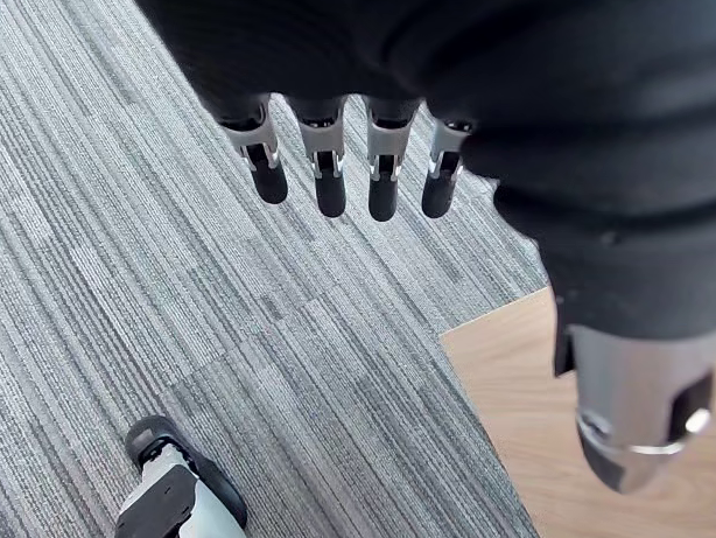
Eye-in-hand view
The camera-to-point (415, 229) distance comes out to 71.4 cm.
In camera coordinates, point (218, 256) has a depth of 57.7 cm.
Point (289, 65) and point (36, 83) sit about 78.7 cm from each other.
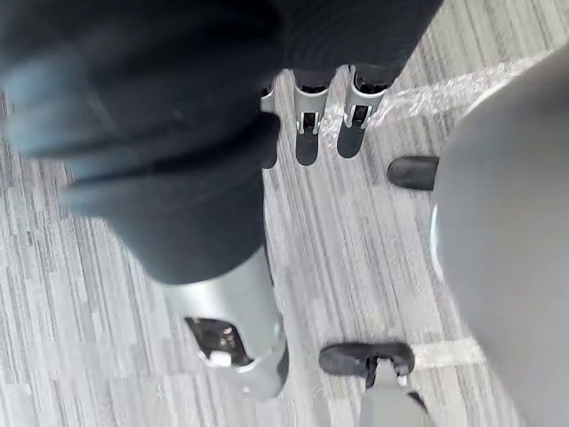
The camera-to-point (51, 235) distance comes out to 85.7 cm.
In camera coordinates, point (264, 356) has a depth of 6.5 cm.
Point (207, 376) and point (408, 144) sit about 70.8 cm from each other.
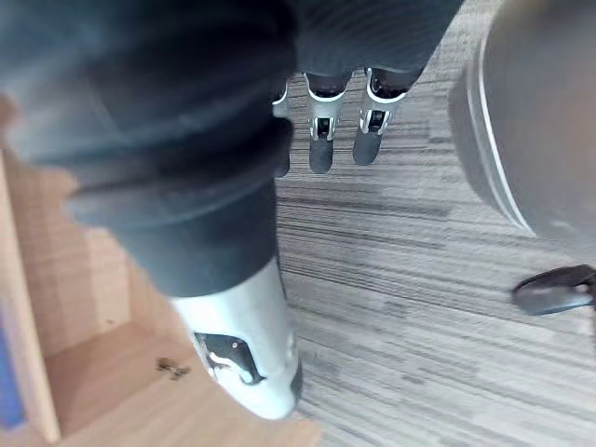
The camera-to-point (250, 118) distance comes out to 4.8 cm.
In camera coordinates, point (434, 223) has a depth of 55.6 cm.
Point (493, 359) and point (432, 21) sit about 67.0 cm from each other.
